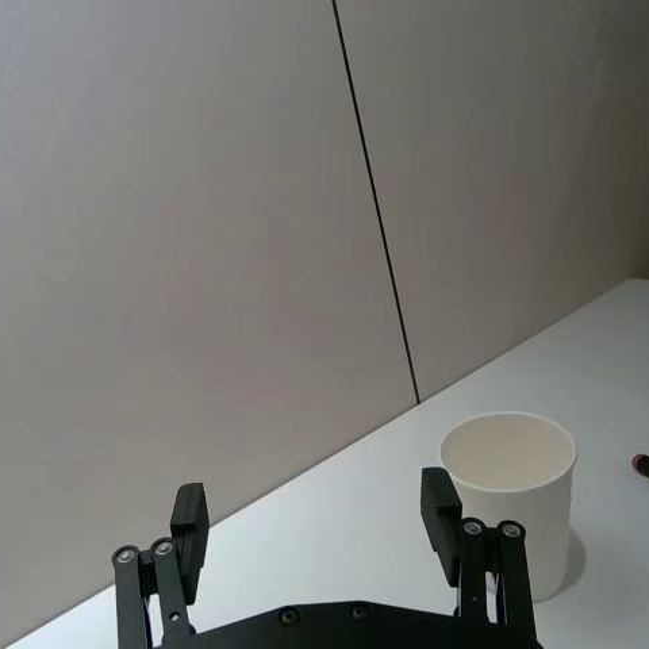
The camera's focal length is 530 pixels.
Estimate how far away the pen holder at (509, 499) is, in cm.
34.9
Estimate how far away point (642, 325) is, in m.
0.663
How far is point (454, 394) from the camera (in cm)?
62.4
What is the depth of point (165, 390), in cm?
48.1
